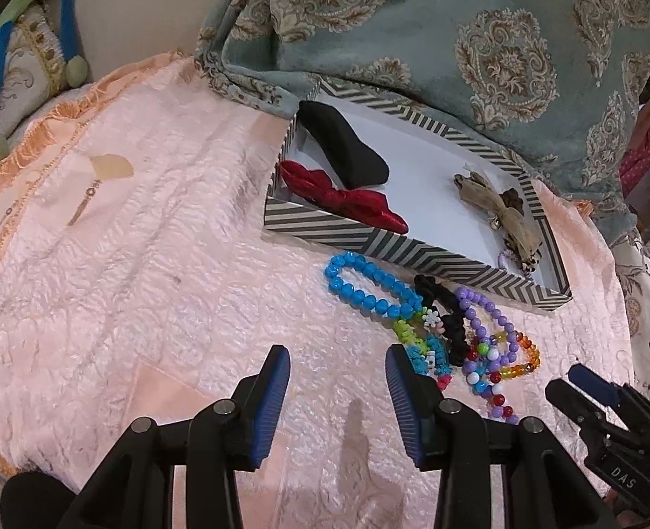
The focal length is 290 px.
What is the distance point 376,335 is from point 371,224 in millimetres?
78

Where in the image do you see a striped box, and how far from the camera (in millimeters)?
(385, 245), 207 millimeters

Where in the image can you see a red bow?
(343, 194)

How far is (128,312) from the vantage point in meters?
0.14

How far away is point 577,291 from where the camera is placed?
11.36 inches

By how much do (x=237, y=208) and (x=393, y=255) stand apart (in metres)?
0.13

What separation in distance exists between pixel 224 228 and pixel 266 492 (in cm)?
17.6

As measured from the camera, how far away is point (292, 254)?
0.21m

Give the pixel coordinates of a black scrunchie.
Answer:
(451, 315)

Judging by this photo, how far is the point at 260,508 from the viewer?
0.11 meters

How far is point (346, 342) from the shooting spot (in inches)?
7.14

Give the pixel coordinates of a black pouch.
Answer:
(343, 145)

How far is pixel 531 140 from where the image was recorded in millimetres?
361

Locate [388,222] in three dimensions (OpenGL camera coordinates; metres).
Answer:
(0.045, 0.030, -0.199)

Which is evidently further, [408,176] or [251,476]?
[408,176]

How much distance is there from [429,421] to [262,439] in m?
0.05

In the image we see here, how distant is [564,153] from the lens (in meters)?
0.36

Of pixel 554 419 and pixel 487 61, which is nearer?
pixel 554 419

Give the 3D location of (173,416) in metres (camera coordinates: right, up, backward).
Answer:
(-0.085, -0.082, -0.126)

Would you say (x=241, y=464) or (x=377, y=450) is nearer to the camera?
(x=241, y=464)

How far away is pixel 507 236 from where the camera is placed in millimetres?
282
